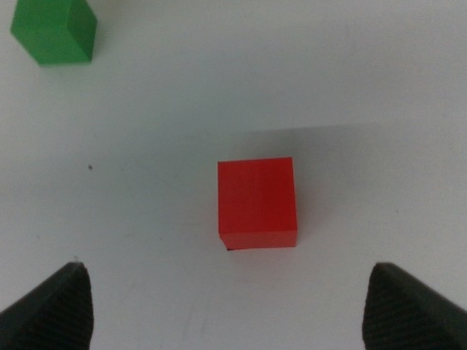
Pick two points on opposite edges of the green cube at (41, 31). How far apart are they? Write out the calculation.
Actual size: about 7.2 cm
Edges: (11, 31), (95, 31)
Size in pixels = 95 - 11 = 84 px
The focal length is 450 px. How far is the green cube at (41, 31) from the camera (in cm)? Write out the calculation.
Distance from the camera = focal length * actual size / size in pixels = 450 * 7.2 / 84 = 38.6 cm
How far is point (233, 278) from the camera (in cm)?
32.6
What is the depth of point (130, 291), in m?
0.333
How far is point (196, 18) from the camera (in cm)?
40.9
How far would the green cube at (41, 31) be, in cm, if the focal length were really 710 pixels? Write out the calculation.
Distance from the camera = focal length * actual size / size in pixels = 710 * 7.2 / 84 = 60.9 cm
